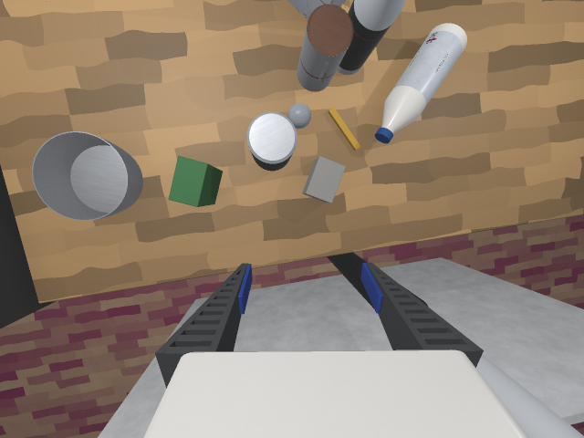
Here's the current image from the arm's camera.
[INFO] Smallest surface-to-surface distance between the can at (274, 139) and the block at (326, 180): 0.046 m
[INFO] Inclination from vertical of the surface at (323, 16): 90°
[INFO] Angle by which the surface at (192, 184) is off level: 0°
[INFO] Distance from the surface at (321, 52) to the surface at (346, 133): 0.154 m
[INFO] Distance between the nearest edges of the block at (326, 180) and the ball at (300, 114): 0.060 m
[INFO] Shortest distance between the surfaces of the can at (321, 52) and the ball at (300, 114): 0.034 m
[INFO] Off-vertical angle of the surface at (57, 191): 8°
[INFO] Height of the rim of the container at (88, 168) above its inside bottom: 0.057 m
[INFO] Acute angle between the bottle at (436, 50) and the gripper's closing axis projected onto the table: 56°
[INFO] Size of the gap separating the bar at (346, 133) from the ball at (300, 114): 0.040 m
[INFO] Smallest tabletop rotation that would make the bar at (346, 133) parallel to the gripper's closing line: 53°
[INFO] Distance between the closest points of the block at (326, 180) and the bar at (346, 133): 0.049 m
